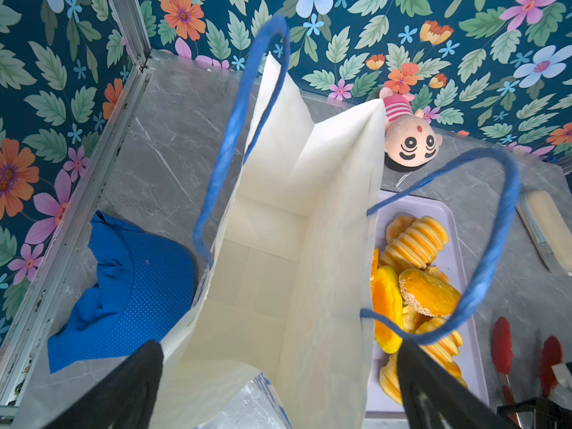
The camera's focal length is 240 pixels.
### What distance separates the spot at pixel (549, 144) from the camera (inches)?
27.1 inches

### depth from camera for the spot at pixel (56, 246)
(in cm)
40.8 centimeters

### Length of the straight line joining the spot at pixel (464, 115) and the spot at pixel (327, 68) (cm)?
38.7 centimeters

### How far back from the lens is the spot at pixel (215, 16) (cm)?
49.7 centimeters

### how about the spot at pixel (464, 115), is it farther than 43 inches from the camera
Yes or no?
no

